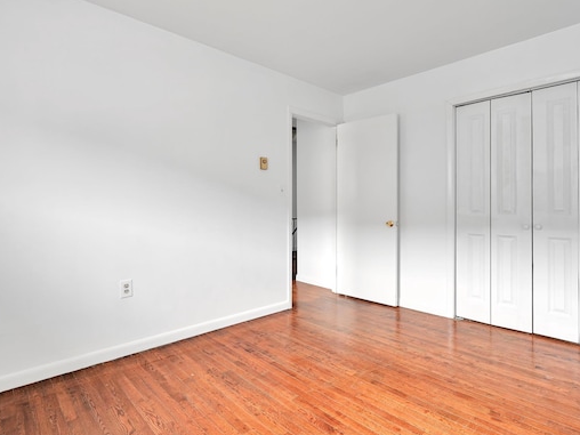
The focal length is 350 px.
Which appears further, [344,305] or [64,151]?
[344,305]

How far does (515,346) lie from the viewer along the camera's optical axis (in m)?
2.80

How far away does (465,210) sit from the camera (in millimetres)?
3368

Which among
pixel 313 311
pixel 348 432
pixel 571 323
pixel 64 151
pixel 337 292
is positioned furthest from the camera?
pixel 337 292

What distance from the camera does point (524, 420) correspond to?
185cm

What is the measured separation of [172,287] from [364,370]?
1.62 m

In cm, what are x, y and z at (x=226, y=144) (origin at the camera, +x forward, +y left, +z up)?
(320, 59, 69)

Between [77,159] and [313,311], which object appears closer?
[77,159]

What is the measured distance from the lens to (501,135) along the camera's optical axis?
10.1 feet

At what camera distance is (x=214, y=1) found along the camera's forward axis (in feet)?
7.70

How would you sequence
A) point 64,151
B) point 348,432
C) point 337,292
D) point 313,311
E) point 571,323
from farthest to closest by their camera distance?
1. point 337,292
2. point 313,311
3. point 571,323
4. point 64,151
5. point 348,432

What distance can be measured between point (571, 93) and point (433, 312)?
2.32 m

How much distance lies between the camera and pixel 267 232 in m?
3.59

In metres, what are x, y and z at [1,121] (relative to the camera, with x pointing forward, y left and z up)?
(2.11, 1.75, 0.59)

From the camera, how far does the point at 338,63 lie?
11.1 feet

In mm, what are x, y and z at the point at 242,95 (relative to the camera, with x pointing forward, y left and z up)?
(3307, 458, 1193)

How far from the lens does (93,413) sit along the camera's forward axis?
1.98 m

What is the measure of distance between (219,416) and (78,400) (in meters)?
0.86

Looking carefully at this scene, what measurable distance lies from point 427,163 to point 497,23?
54.8 inches

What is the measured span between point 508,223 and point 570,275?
60 centimetres

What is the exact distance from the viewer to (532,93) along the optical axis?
9.43 feet

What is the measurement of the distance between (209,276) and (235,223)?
0.54m

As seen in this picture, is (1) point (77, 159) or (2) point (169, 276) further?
(2) point (169, 276)
